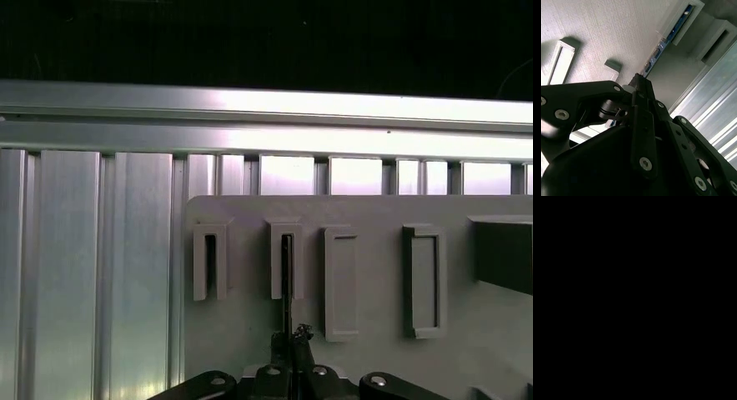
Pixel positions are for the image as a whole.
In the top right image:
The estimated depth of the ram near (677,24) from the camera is 5.0 inches.
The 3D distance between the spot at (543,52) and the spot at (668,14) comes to 5.1 inches.
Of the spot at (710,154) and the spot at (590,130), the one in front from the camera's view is the spot at (710,154).
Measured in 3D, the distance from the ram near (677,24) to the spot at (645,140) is 3.7 inches.
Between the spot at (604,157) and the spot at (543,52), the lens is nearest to the spot at (604,157).
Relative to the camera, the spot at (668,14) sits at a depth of 5.7 inches.
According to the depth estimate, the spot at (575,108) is 3.2 inches from the camera.
